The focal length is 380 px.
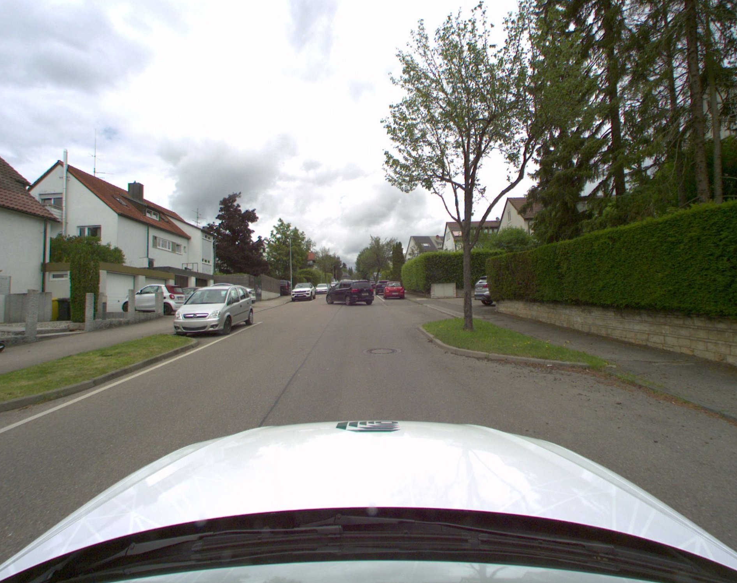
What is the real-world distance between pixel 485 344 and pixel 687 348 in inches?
136

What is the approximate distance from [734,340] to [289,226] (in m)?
51.0

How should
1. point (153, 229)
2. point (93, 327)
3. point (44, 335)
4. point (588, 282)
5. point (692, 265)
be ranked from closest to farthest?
point (692, 265) → point (588, 282) → point (44, 335) → point (93, 327) → point (153, 229)

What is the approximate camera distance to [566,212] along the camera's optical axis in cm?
1340

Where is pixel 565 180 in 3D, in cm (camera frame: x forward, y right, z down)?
(1213, 631, -354)

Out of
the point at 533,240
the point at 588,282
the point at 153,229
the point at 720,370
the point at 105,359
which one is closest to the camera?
the point at 720,370

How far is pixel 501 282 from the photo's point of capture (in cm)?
1485

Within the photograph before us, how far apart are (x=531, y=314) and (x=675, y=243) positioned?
265 inches

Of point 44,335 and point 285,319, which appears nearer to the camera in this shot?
point 44,335

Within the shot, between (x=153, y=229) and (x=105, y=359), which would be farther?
(x=153, y=229)

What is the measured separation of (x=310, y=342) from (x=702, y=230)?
26.7 feet

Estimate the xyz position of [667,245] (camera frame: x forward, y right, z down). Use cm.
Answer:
(667, 522, -80)

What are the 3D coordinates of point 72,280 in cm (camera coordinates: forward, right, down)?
(1487, -1186, -41)

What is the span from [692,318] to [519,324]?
16.6 ft

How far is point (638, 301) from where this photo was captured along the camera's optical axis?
25.0 feet

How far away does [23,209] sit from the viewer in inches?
665

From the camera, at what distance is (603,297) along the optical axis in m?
8.60

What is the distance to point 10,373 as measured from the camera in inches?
266

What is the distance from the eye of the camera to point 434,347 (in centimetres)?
850

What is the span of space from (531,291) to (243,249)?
40739mm

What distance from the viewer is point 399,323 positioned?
13.6m

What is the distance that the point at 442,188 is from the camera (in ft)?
37.0

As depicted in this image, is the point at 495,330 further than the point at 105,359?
Yes
